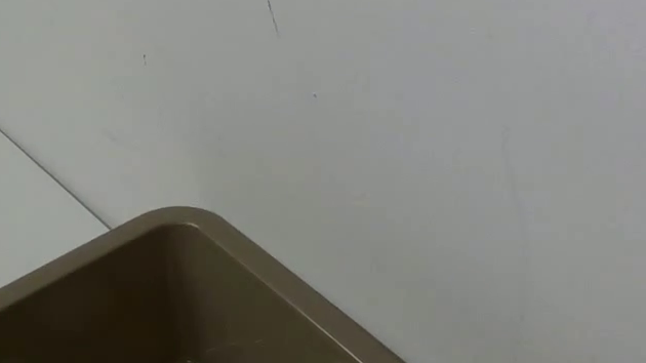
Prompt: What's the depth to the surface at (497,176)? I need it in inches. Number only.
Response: 13.3

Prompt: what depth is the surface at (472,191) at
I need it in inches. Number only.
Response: 13.8

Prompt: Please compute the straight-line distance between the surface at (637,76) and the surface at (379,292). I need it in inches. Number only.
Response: 6.9

